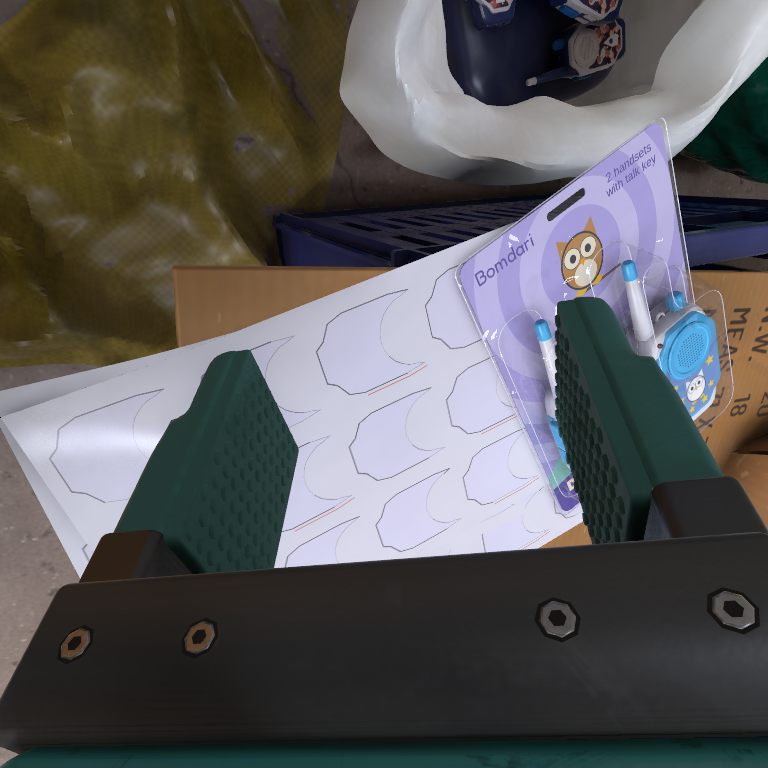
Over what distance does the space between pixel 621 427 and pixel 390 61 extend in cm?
31.8

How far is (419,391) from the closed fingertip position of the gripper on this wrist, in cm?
15.3

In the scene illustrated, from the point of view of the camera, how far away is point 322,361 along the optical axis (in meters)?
0.253

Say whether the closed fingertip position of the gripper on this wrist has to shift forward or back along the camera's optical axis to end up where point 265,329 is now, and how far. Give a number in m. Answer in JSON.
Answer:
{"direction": "forward", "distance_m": 0.104}

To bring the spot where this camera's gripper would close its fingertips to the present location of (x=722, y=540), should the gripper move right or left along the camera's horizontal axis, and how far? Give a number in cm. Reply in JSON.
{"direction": "right", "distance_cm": 3.2}

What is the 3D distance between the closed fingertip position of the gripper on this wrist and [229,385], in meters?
0.044

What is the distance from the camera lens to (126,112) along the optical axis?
1.642 ft

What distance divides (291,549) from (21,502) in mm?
540

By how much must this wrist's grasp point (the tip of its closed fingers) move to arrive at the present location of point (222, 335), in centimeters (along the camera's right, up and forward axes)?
(-7.7, 2.2, 9.6)

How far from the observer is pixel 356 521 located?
0.975 feet

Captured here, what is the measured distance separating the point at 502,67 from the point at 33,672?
673mm

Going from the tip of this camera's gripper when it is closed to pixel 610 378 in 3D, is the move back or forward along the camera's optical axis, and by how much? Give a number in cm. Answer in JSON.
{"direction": "back", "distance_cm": 4.0}

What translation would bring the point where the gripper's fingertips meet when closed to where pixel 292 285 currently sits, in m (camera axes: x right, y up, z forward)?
(-0.048, 0.045, 0.102)

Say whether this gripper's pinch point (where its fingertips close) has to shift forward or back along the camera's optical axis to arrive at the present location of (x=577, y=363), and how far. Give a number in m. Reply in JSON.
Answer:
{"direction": "back", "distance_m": 0.032}

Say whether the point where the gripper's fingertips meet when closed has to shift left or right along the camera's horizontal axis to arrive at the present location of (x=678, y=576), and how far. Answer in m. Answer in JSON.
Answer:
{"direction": "right", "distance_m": 0.026}

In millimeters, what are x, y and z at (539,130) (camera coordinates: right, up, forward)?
(123, 201, 412)

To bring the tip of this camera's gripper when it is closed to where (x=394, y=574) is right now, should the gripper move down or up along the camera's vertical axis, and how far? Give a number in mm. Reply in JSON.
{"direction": "down", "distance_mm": 24}

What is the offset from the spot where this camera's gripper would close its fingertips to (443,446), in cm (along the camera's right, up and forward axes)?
(2.8, -3.7, 17.4)

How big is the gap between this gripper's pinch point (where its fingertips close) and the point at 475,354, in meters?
0.166

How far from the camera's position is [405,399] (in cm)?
28.2
